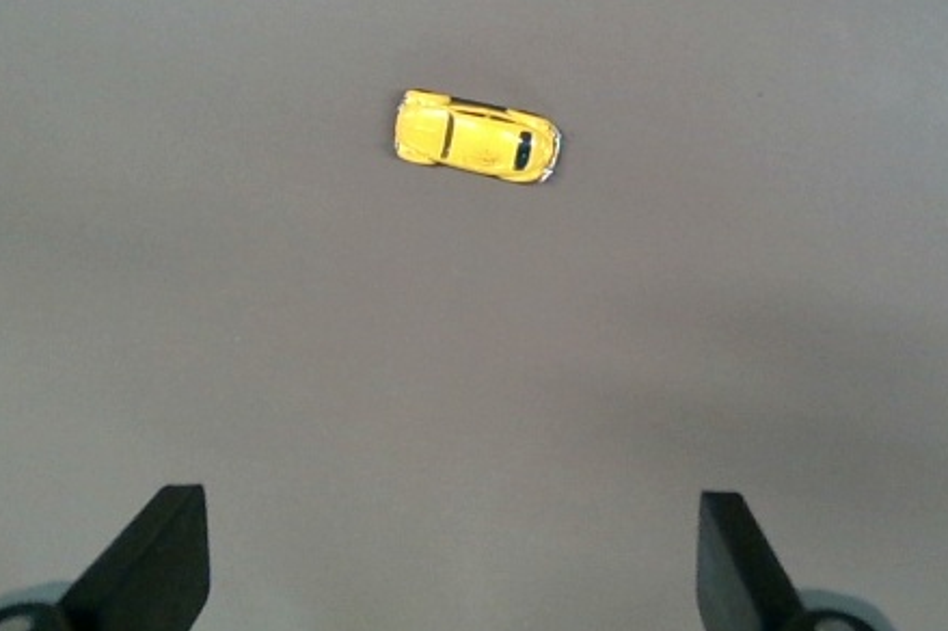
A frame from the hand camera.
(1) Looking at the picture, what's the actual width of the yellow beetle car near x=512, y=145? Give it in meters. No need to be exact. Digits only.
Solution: 0.04
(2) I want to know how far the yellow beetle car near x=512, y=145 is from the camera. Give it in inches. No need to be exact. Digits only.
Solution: 21
